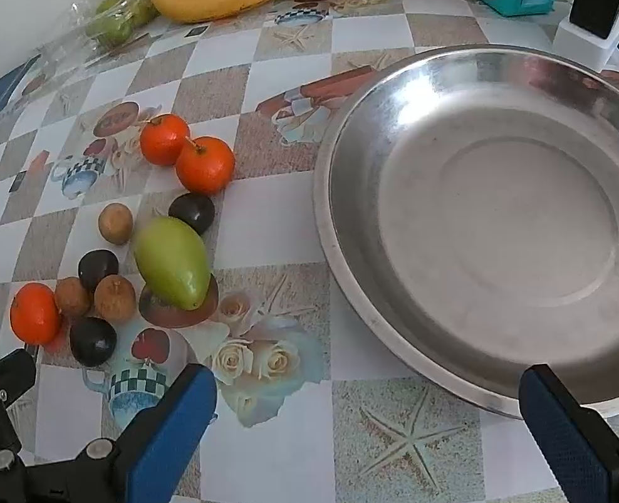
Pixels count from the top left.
In camera coordinates, the empty steel dish at (517, 219) has a depth of 19 cm.
In camera coordinates, pixel (162, 470) has a depth of 8 cm.
In camera coordinates, pixel (392, 232) has a depth of 20 cm.
In camera coordinates, pixel (512, 34) has a depth of 27 cm.
In camera coordinates, pixel (477, 203) has a depth of 20 cm.
In camera coordinates, pixel (328, 420) has a depth of 16 cm.
